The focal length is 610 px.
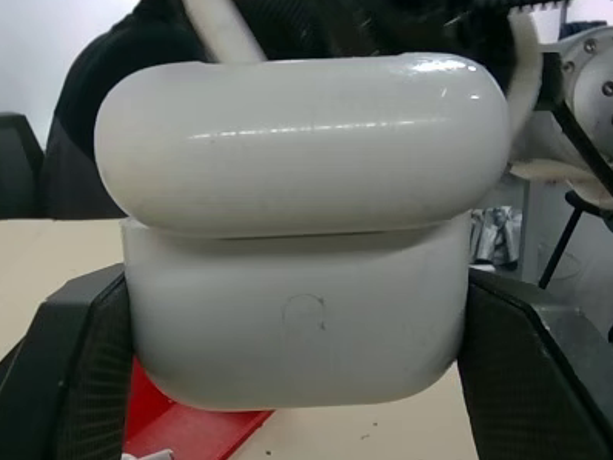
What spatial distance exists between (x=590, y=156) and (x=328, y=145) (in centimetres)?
18.2

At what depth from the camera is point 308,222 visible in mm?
78

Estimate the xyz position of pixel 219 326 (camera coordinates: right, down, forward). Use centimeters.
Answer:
(-1.2, 1.3, 8.3)

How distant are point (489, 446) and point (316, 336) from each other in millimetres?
28

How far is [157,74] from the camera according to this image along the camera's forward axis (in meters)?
0.08

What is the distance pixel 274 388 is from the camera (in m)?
0.09

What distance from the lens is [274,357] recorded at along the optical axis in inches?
3.31

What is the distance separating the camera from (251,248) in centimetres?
8.2

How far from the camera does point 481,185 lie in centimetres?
8.0

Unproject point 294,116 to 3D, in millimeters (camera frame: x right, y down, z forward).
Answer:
(-2, -14, 75)

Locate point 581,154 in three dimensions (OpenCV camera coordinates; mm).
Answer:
(99, -27, 230)

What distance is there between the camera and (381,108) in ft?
0.25

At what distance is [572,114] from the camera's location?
0.23m

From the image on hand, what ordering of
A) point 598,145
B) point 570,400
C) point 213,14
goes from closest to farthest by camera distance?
point 570,400, point 213,14, point 598,145

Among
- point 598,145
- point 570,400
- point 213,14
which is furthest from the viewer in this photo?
point 598,145

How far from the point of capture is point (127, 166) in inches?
2.91

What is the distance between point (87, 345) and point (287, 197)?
0.099 feet

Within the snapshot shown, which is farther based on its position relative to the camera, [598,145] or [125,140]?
[598,145]

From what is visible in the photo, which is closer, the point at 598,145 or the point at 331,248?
the point at 331,248

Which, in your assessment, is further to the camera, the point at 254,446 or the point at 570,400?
the point at 254,446

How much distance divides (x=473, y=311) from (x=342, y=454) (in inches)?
9.47

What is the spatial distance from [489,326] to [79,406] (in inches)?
2.17

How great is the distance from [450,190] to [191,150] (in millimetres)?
33
